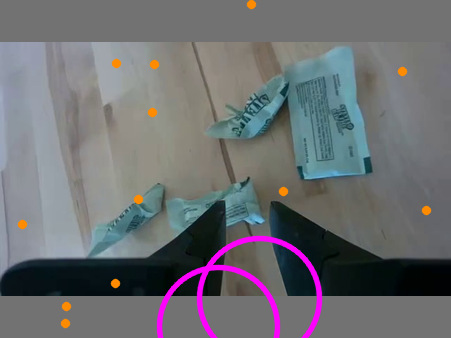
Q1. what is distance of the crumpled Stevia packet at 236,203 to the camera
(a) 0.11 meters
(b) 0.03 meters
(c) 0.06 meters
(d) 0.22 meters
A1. (a) 0.11 meters

